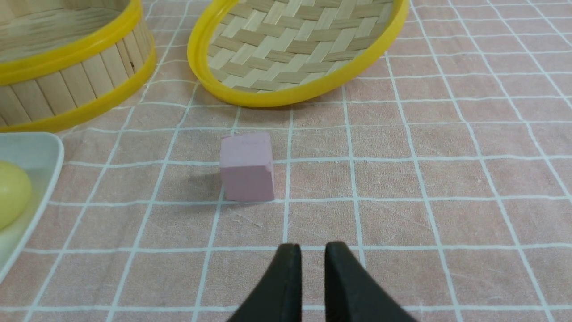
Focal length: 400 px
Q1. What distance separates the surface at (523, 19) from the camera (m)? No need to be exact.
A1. 0.47 metres

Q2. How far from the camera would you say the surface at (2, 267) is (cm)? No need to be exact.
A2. 23 centimetres

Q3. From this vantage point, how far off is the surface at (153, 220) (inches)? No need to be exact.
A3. 11 inches

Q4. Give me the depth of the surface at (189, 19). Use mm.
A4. 513 millimetres

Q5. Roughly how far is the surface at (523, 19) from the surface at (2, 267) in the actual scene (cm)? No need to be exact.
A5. 54 centimetres

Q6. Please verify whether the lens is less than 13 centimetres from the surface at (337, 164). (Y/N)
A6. N

